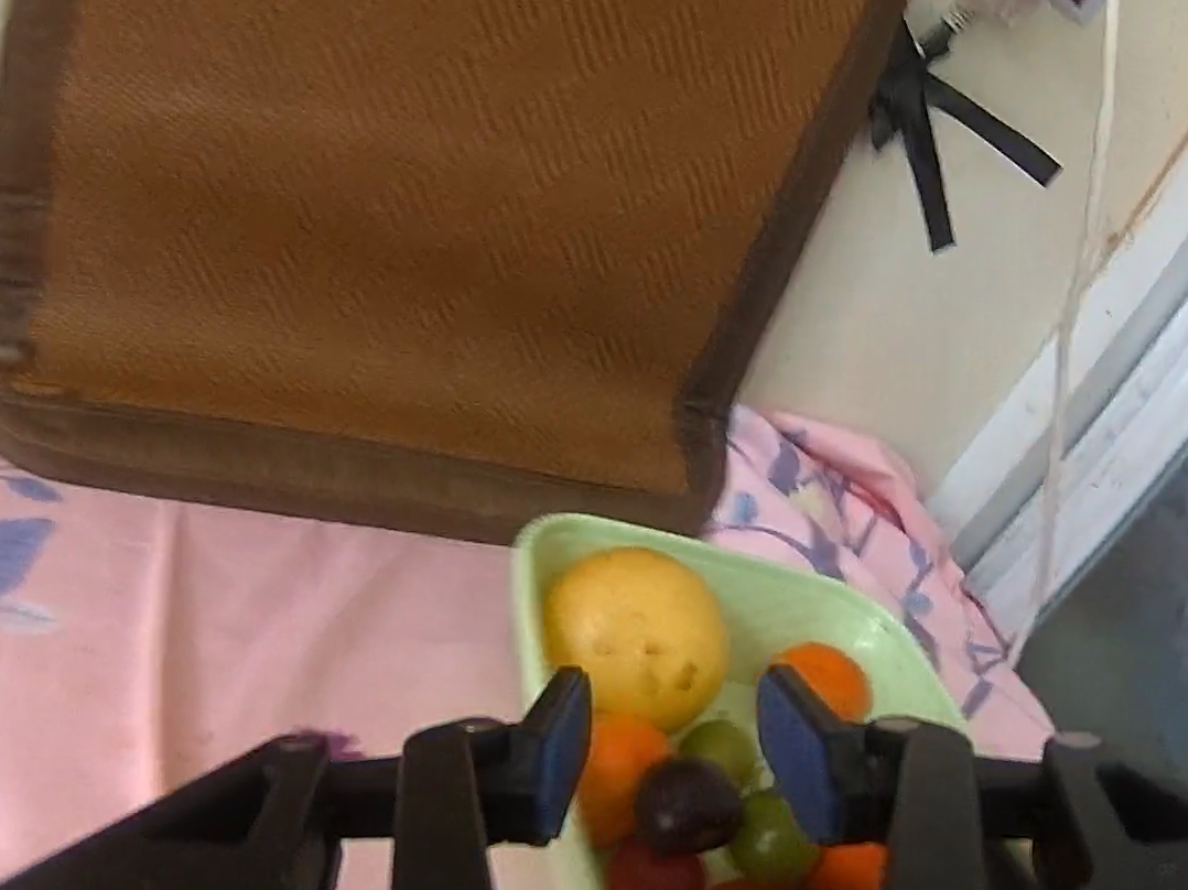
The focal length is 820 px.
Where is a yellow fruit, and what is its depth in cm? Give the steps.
Location: (626, 615)
Opposite edges: (575, 565), (706, 706)
Apparent span = sqrt((706 - 575)**2 + (706 - 565)**2) = 192 px
Physical span ~ 6.0 cm
Distance = focal length * physical span / apparent span = 820 * 6.0 / 192 = 25.6 cm
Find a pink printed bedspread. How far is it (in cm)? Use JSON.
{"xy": [14, 654], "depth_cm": 17.0}
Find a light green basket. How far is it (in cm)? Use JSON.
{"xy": [774, 605], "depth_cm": 32.3}
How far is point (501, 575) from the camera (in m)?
0.32
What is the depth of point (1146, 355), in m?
0.52
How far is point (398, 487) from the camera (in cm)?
31.4
